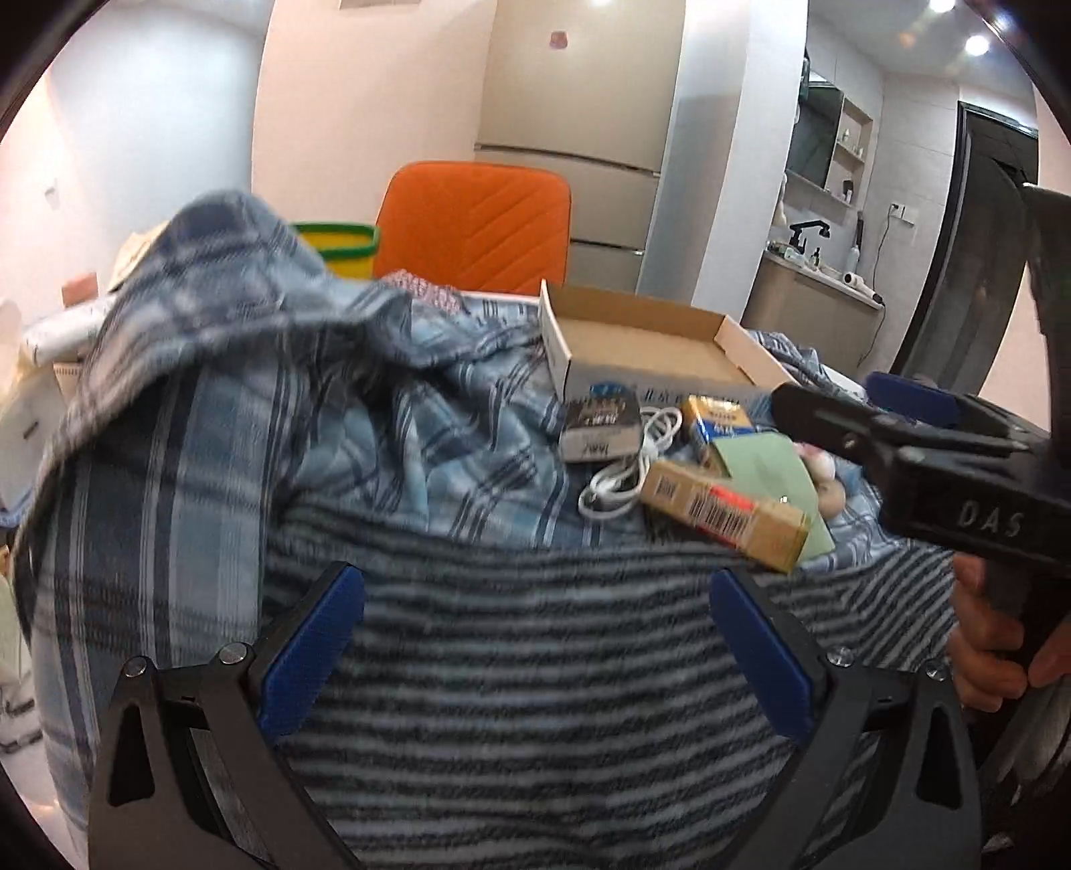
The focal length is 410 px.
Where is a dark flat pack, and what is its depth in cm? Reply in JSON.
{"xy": [598, 425], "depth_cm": 23.4}
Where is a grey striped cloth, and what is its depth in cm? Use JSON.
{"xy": [535, 669], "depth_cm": 11.8}
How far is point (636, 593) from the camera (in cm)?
14.3
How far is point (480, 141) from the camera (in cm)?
83.2
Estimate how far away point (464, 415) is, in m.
0.27
